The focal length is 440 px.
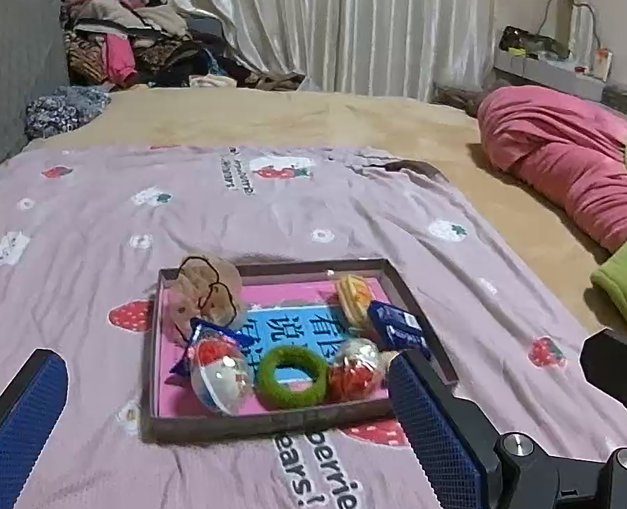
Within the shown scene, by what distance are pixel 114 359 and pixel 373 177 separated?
2.121 ft

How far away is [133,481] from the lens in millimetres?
308

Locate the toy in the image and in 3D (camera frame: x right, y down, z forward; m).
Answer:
[204, 294], at (-0.122, 0.046, 0.480)

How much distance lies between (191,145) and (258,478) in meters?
0.786

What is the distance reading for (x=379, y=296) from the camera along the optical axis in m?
0.570

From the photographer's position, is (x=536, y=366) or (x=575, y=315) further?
(x=575, y=315)

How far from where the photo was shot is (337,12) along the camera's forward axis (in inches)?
96.65

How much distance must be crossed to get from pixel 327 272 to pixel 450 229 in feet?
0.920

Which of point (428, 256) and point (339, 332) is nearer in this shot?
point (339, 332)

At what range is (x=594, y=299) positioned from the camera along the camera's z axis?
0.624 m

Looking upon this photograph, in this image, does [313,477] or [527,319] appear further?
[527,319]

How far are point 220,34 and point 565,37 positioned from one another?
9.092ft

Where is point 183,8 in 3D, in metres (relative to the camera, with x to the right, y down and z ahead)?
(-0.713, -1.446, 2.186)

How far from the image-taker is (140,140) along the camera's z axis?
1030 mm

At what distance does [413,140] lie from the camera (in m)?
1.217

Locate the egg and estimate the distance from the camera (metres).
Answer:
(222,379), 0.356 metres

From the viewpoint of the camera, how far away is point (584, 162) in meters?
0.822

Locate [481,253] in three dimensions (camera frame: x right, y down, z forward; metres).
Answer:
(0.282, 0.000, 0.689)

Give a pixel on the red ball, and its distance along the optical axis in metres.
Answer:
[354,370], 0.401 metres

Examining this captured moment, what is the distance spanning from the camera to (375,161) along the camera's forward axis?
973mm

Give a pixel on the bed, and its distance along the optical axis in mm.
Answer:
[70, 245], 570 mm

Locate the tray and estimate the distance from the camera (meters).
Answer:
(162, 428), 0.355 meters

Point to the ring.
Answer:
(296, 377)
